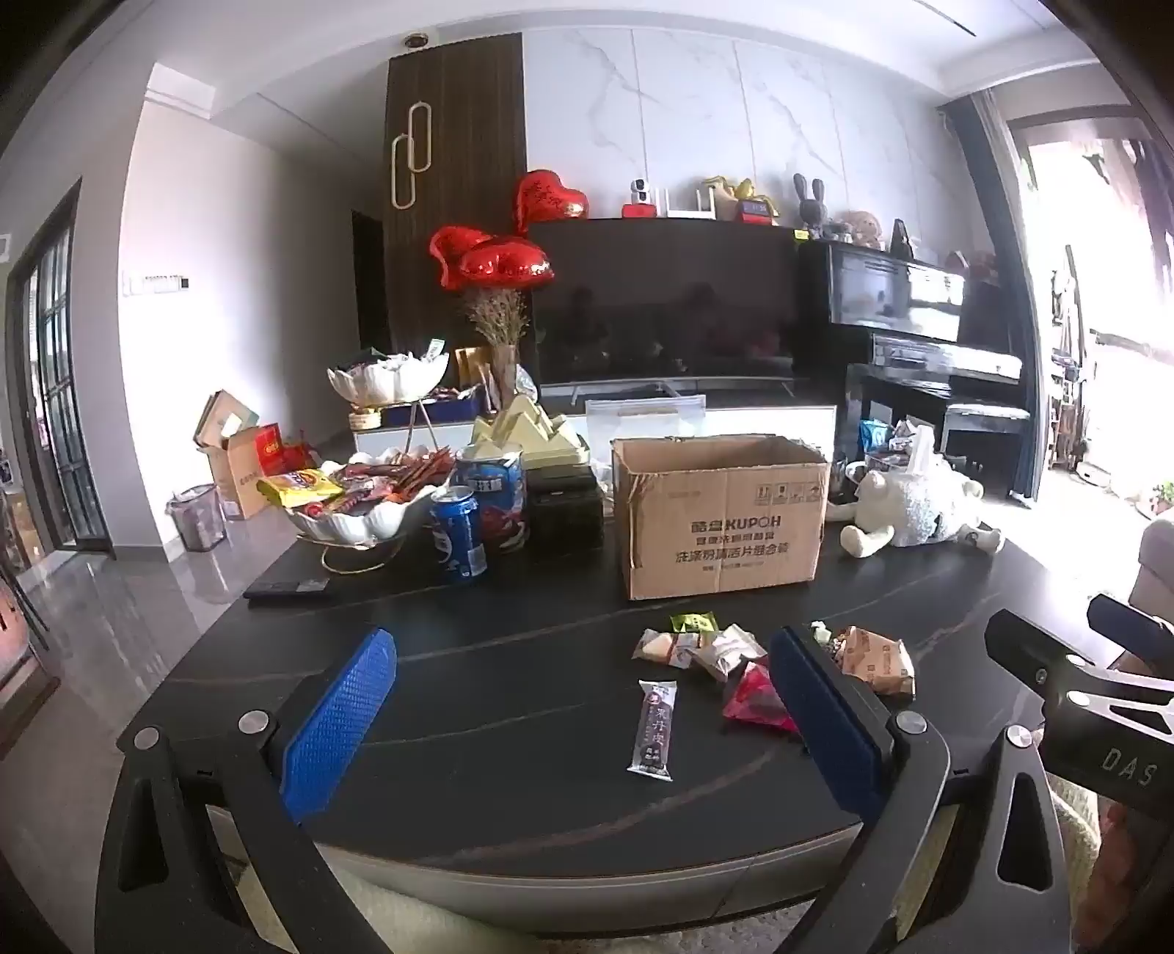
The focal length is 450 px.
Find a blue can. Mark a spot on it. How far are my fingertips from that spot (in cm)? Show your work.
Where the fingertips would meet: pixel (580, 616), depth ~ 13.1 cm
Blue can: pixel (459, 533), depth ~ 52.4 cm
Forward = object depth - fingertip depth = 52.4 - 13.1 = 39.3 cm
Right of the fingertips ~ -14.5 cm
Down from the fingertips ~ 0.6 cm
Straight-line distance = sqrt(forward**2 + right**2 + down**2) = sqrt(39.3**2 + (-14.5)**2 + 0.6**2) = 41.9 cm
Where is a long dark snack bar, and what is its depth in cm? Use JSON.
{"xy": [654, 731], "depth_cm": 31.1}
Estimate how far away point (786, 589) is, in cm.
49.1
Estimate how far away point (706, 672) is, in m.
0.38
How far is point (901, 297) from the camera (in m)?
1.56
